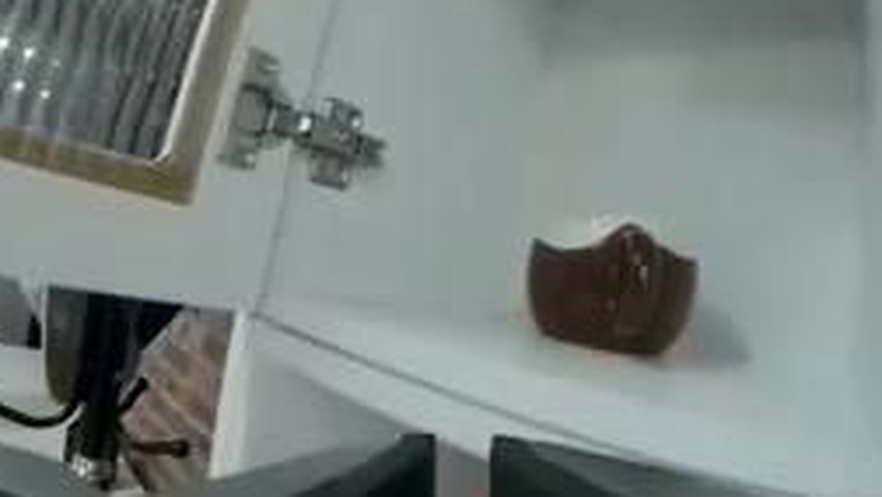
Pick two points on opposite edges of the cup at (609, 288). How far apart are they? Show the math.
Actual size ≈ 9.1 cm
Endpoints: (526, 288), (694, 288)
Size in the image = 694 - 526 = 168 px
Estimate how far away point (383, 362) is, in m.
0.202
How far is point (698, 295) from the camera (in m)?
0.355
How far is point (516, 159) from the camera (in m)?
0.447
